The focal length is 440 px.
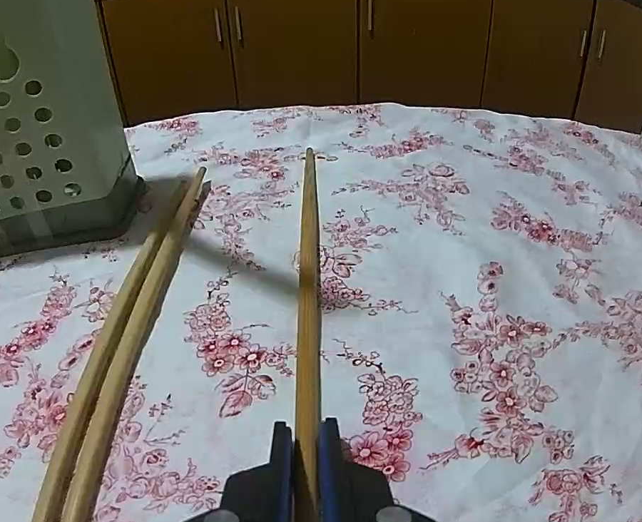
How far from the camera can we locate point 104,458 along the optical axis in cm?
11.9

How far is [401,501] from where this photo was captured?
11.0 cm

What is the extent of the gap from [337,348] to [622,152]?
1.063 ft

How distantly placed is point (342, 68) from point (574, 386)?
130.9 centimetres

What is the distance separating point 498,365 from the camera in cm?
14.6

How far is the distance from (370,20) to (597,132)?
1043 mm

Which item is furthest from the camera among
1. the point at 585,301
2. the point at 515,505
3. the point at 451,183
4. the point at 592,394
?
the point at 451,183

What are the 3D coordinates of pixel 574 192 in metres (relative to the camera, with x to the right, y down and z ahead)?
(0.161, -0.049, 0.246)

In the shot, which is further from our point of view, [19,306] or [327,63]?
[327,63]

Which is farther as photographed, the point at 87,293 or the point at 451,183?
the point at 451,183

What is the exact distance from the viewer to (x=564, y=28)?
1153 millimetres

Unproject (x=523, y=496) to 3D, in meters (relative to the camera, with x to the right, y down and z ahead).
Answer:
(0.063, 0.068, 0.108)

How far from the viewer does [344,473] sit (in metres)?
0.091

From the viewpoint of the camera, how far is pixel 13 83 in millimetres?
146

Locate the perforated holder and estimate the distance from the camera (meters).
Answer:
(3, 128), 0.159 meters

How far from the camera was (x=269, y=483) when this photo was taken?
0.087 m

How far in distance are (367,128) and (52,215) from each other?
209 mm

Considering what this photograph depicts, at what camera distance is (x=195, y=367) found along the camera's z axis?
0.484 feet
